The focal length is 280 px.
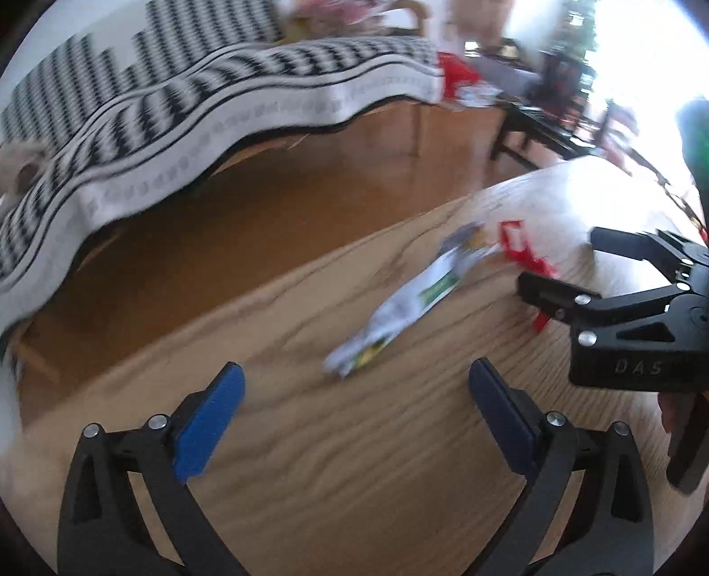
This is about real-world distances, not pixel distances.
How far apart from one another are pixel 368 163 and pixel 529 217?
3.121 feet

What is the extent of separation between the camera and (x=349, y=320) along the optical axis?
0.133 meters

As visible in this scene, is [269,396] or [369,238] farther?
[369,238]

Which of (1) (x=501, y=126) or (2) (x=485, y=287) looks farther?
(1) (x=501, y=126)

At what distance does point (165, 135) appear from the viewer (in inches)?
14.67

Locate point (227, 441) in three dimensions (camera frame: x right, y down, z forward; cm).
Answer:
(-5.7, 6.9, 10.0)

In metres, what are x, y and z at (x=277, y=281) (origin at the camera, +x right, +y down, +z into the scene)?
(-0.042, -0.004, 0.146)

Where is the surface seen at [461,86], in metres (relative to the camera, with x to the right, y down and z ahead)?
(0.781, -1.463, 1.495)

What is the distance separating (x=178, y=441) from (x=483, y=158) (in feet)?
4.447

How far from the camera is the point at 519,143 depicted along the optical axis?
39.72 inches

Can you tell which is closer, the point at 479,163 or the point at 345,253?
the point at 345,253

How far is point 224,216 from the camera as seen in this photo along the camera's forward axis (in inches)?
33.95

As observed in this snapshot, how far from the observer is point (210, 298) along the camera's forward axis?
0.695 meters

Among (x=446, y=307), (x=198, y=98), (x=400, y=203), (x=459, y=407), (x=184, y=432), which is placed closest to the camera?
(x=184, y=432)

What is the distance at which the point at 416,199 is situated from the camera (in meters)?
0.884

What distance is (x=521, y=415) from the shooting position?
0.068 meters

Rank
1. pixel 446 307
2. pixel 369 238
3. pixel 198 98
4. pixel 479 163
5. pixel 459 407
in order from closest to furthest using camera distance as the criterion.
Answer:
pixel 459 407 < pixel 446 307 < pixel 369 238 < pixel 198 98 < pixel 479 163

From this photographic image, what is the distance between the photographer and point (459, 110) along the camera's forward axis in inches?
55.32

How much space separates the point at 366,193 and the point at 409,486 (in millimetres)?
913

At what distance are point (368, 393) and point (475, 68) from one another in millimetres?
2691

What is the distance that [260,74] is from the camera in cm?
42.3

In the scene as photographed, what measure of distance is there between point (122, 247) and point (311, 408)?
1.146m

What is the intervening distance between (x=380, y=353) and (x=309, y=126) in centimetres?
60.5
